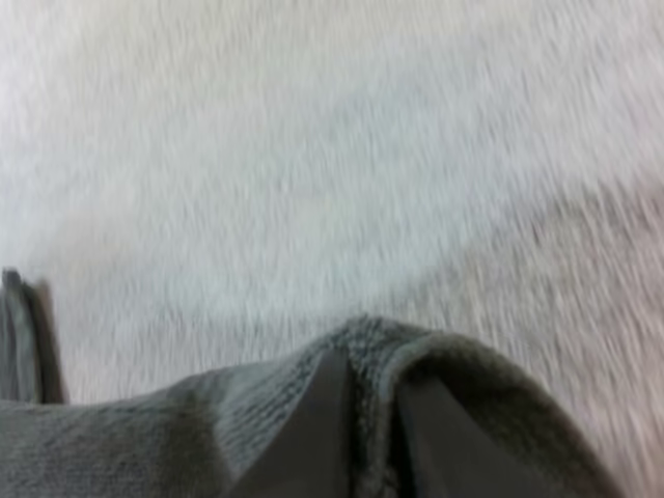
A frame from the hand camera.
1. From the camera, how far is pixel column 225, row 310? Use a full sentence.
Along the camera's viewing axis, pixel column 225, row 310 is 29 cm out.
2. What's the distance to pixel column 624, row 278 from the camera position? Use a full sentence.
By my estimate, pixel column 624, row 278 is 17 cm from the camera.
3. Estimate how far pixel column 51, row 264 lies from pixel column 378, row 141 in the physical scene. Use a full sentence.
Pixel column 378, row 141 and pixel column 51, row 264 are 26 cm apart.
4. How far does the camera sit from pixel column 51, row 264? Tell me briefly.
Pixel column 51, row 264 is at a depth of 40 cm.
5. Please identify which of pixel column 359, row 225 and pixel column 608, row 248 is nearest the camera. Use a full sentence.
Of pixel column 359, row 225 and pixel column 608, row 248, the camera is closer to pixel column 608, row 248.
6. Which sits further from the lens, pixel column 378, row 141 or pixel column 109, row 115? Use a full sentence.
Between pixel column 109, row 115 and pixel column 378, row 141, the more distant from the lens is pixel column 109, row 115.
